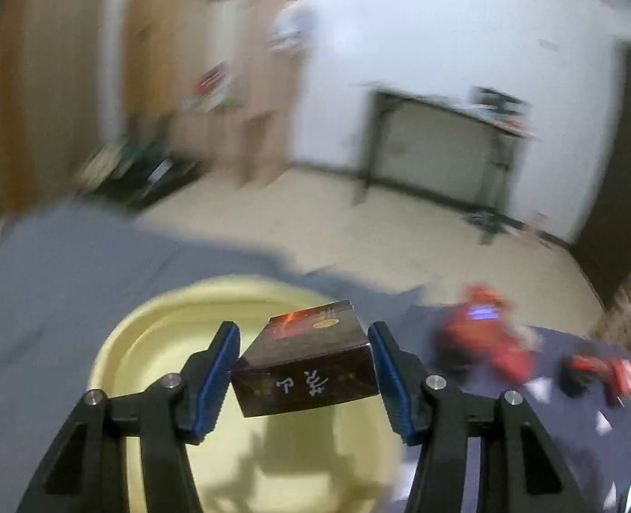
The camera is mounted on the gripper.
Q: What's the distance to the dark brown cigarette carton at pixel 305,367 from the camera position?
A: 0.09 meters
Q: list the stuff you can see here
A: there's a gripper, a small dark box, a pale yellow basin, a grey-blue cloth, some blurry red and black objects and a table by the wall.
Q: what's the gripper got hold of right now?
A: a small dark brown box
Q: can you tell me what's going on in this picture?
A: a black gripper with blue pads is holding a small dark box above a pale yellow basin, with a blurry room behind it.
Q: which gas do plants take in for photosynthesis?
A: carbon dioxide
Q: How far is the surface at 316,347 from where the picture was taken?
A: 0.10 meters
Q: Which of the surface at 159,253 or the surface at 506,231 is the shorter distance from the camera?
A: the surface at 159,253
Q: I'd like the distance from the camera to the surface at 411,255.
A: 1.51 meters
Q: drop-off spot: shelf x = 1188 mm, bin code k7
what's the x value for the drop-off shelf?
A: 1188 mm
